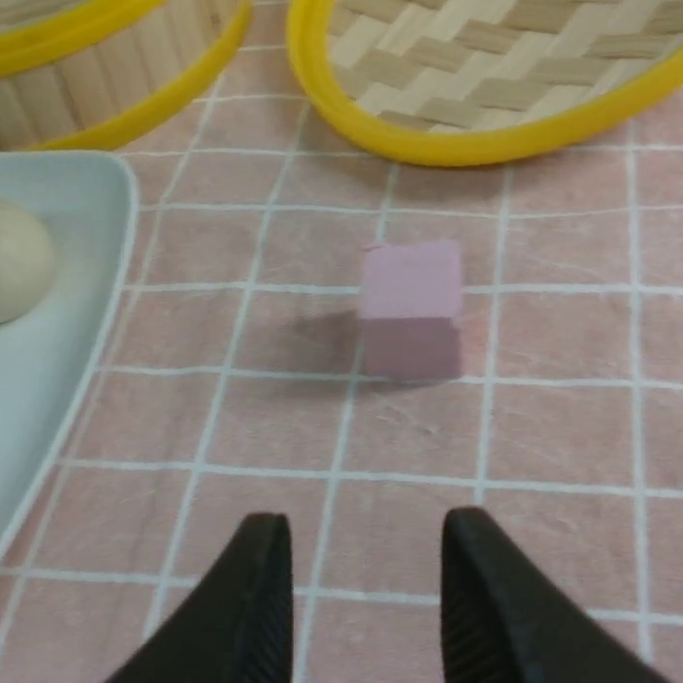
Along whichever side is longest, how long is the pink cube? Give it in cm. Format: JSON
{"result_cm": 4.6}
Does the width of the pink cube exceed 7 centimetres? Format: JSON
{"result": false}
